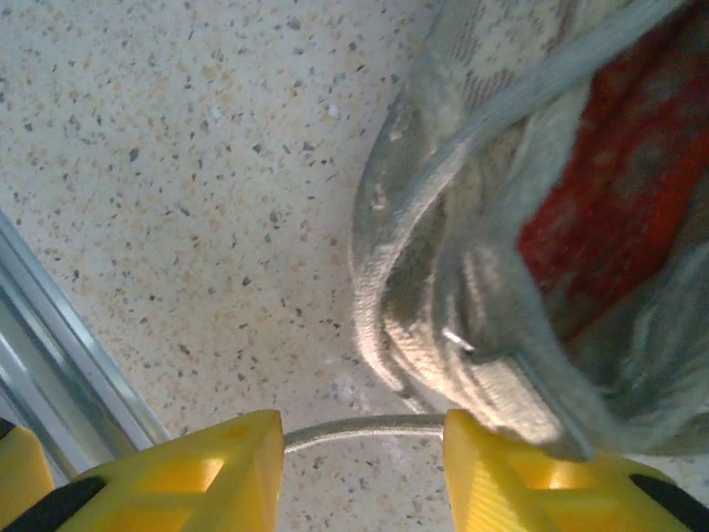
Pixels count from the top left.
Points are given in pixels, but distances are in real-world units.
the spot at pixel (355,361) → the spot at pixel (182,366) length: 6.8 cm
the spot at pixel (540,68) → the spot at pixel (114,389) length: 18.3 cm
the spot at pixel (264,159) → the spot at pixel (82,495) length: 10.8 cm
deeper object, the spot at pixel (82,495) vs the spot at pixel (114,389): the spot at pixel (114,389)
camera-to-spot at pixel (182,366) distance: 16.3 cm
